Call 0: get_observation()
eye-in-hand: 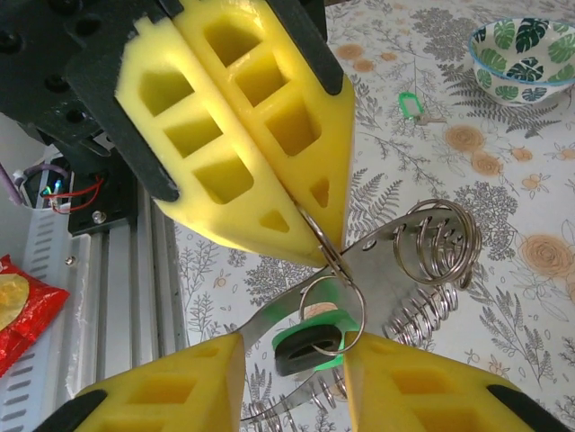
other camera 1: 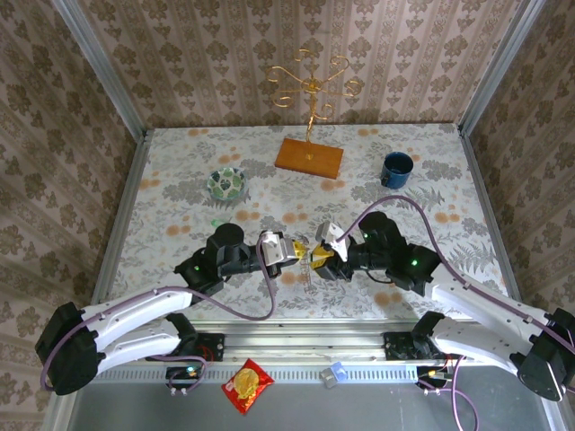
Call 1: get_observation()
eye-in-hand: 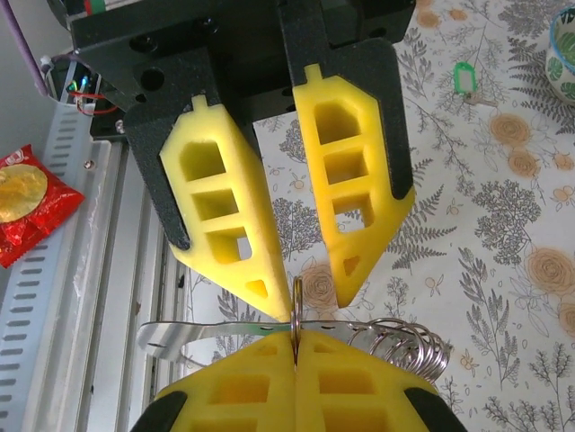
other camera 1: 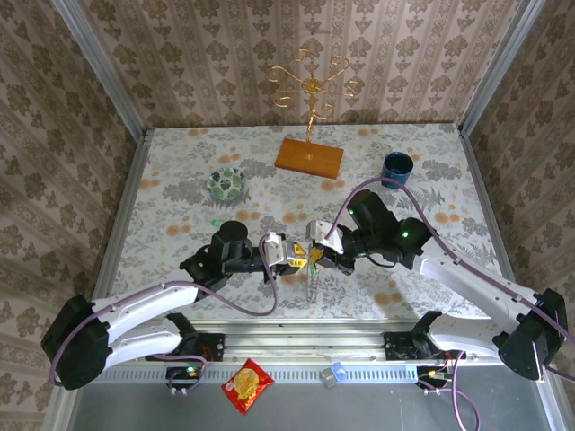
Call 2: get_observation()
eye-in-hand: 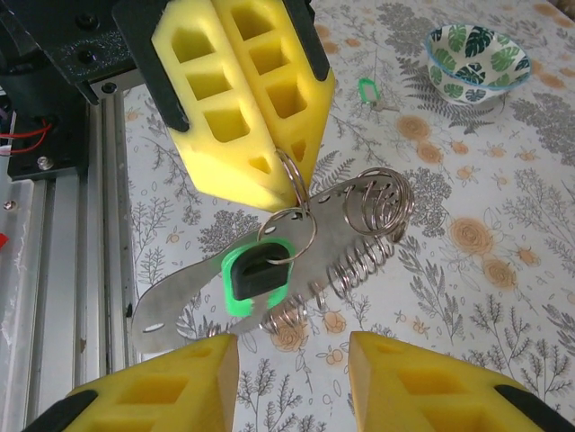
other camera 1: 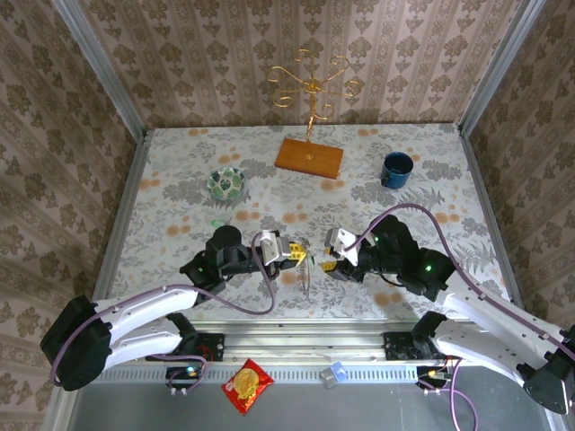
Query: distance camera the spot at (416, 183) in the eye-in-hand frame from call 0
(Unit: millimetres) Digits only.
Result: 350
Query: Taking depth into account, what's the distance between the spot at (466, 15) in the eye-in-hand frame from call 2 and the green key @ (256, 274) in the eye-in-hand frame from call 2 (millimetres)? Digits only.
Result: 639
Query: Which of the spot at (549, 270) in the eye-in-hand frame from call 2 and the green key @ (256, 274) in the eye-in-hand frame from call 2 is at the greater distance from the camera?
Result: spot at (549, 270) in the eye-in-hand frame from call 2
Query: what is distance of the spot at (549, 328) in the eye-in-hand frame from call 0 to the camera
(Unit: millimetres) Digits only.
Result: 259
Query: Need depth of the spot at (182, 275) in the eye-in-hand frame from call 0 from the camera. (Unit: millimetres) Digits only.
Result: 321
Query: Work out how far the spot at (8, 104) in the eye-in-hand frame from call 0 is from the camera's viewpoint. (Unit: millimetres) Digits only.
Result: 90
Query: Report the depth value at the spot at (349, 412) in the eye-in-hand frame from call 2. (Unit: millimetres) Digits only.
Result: 251
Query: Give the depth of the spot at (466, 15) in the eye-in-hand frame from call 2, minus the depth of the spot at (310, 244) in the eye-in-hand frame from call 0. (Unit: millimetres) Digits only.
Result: 480
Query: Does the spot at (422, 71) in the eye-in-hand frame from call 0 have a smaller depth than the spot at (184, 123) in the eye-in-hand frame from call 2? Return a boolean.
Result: False
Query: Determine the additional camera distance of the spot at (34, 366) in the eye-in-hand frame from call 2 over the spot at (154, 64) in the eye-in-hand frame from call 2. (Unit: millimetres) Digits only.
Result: 162
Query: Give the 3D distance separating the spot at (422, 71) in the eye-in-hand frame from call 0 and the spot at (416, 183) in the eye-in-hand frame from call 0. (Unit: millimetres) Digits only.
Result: 190
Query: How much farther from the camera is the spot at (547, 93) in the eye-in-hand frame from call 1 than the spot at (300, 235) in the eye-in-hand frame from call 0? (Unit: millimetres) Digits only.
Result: 295
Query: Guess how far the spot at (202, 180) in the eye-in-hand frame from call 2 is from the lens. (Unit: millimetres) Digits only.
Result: 105
